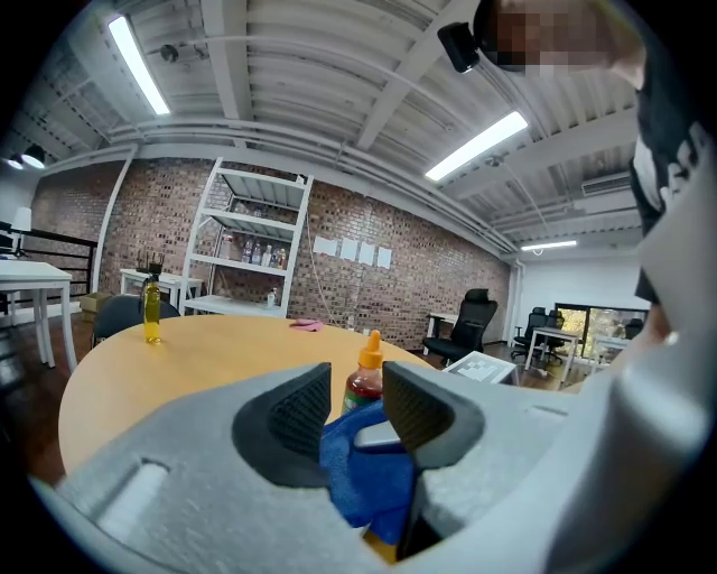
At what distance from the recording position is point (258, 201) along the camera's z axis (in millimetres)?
1787

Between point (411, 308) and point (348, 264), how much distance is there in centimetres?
130.0

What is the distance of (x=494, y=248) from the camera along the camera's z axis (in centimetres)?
377.3

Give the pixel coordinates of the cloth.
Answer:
(364, 477)

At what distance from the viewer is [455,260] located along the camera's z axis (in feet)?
10.206

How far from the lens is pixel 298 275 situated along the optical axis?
203.8cm

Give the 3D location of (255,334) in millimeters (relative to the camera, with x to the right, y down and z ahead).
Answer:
(-389, 199, 571)

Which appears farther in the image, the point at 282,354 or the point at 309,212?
the point at 309,212

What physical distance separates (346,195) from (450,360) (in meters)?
2.474

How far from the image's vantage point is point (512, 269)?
4.226 m

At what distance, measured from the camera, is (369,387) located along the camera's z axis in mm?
197

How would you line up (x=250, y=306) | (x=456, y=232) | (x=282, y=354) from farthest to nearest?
(x=456, y=232) → (x=250, y=306) → (x=282, y=354)

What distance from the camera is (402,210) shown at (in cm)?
261.8

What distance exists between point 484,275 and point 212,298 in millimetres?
5068

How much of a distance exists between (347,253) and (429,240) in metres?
1.559

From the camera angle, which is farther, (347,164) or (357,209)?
(357,209)

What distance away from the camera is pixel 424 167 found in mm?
2239

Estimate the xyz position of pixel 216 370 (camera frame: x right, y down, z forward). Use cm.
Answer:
(-31.9, 19.9, 29.0)

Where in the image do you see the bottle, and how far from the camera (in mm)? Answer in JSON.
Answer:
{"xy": [365, 376], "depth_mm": 204}
